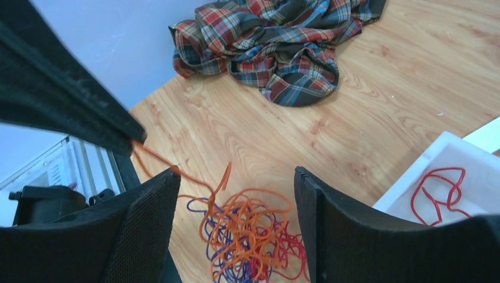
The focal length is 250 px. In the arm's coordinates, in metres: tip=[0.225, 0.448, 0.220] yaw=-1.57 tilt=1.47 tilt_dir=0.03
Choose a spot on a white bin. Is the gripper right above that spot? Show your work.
White bin: pixel (407, 182)
Going straight down, the gripper lands at: (290, 246)
Gap right in the image ≈ 0.126 m
Gap up in the image ≈ 0.034 m
Image right, in the arm's axes = (cos(yaw), sin(yaw)) = (cos(-1.57), sin(-1.57)) = (0.001, -1.000)
Image up, in the arm's axes = (-sin(yaw), cos(yaw)) = (1.000, 0.001)
Move = gap right × image right + gap up × image up = 0.126 × (0.001, -1.000) + 0.034 × (1.000, 0.001) = (0.034, -0.126) m
New position = tip + move = (0.225, 0.448) + (0.034, -0.126) = (0.259, 0.322) m
Distance to move = √(0.034² + (-0.126)²) = 0.131 m
Lined up (within 0.02 m)? 0.131 ≥ 0.02, so no
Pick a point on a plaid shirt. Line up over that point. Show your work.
Plaid shirt: pixel (276, 41)
Going straight down, the gripper lands at: (290, 246)
Gap right in the image ≈ 0.018 m (measured in the arm's xy plane; from this camera angle, the point appears left of the landing spot)
Gap up in the image ≈ 0.298 m
Image right, in the arm's axes = (cos(yaw), sin(yaw)) = (cos(-1.57), sin(-1.57)) = (0.001, -1.000)
Image up, in the arm's axes = (-sin(yaw), cos(yaw)) = (1.000, 0.001)
Move = gap right × image right + gap up × image up = 0.018 × (0.001, -1.000) + 0.298 × (1.000, 0.001) = (0.298, -0.018) m
New position = tip + move = (0.225, 0.448) + (0.298, -0.018) = (0.523, 0.430) m
Distance to move = √(0.298² + (-0.018)²) = 0.299 m
Lined up before moving (within 0.02 m)? 0.299 ≥ 0.02, so no
